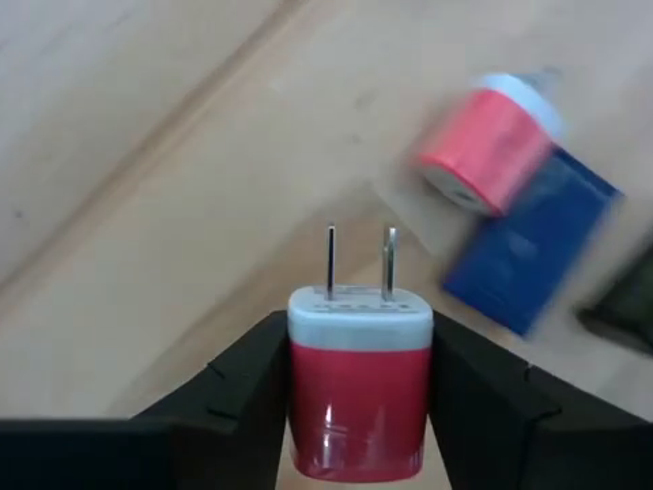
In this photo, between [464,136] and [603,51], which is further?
[603,51]

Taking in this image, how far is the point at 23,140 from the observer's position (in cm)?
13.9

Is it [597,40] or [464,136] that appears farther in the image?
[597,40]

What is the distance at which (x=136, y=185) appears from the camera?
14.5 cm

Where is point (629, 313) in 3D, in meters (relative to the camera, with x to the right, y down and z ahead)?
(0.103, 0.024, 0.151)

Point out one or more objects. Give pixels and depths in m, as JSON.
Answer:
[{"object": "red plug", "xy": [359, 400], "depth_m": 0.082}]

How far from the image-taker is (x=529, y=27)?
6.08 inches

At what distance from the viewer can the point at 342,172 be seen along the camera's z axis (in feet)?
0.498

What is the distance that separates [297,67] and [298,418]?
111 millimetres

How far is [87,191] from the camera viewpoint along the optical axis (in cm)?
14.3

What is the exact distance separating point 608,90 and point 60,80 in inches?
7.39

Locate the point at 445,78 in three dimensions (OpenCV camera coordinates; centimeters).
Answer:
(4.1, -5.7, 15.3)

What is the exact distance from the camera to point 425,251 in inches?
6.29

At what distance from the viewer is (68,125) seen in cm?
14.0

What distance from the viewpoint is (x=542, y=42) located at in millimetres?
155

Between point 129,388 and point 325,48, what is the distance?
134 mm
